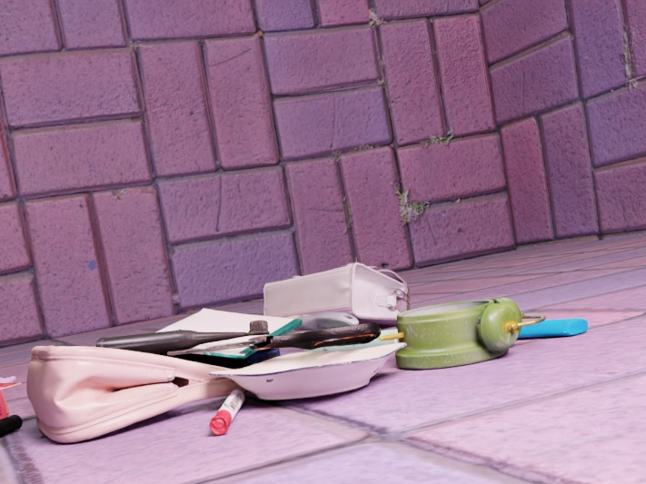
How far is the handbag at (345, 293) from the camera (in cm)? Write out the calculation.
Opposite edges: (263, 289), (409, 294)
Physical span across the line of sight ≈ 23.6 cm
Apparent span = √((409 - 263)² + (294 - 289)²) = 146 px
Focal length ≈ 830 px
Distance from the camera = focal length · physical span / apparent span = 830 · 23.6 / 146 = 134.2 cm
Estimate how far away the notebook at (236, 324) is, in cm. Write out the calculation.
Opposite edges: (158, 330), (299, 322)
Physical span across the line of sight ≈ 18.0 cm
Apparent span = √((299 - 158)² + (330 - 322)²) = 141 px
Distance from the camera = focal length · physical span / apparent span = 830 · 18.0 / 141 = 106.0 cm
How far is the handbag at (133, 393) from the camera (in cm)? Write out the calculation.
Opposite edges: (26, 380), (239, 387)
Physical span across the line of sight ≈ 22.7 cm
Apparent span = √((239 - 26)² + (387 - 380)²) = 213 px
Distance from the camera = focal length · physical span / apparent span = 830 · 22.7 / 213 = 88.5 cm
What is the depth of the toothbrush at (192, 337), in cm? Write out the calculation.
Opposite edges: (95, 346), (267, 327)
Physical span across the line of sight ≈ 19.9 cm
Apparent span = √((267 - 95)² + (346 - 327)²) = 173 px
Distance from the camera = focal length · physical span / apparent span = 830 · 19.9 / 173 = 95.5 cm
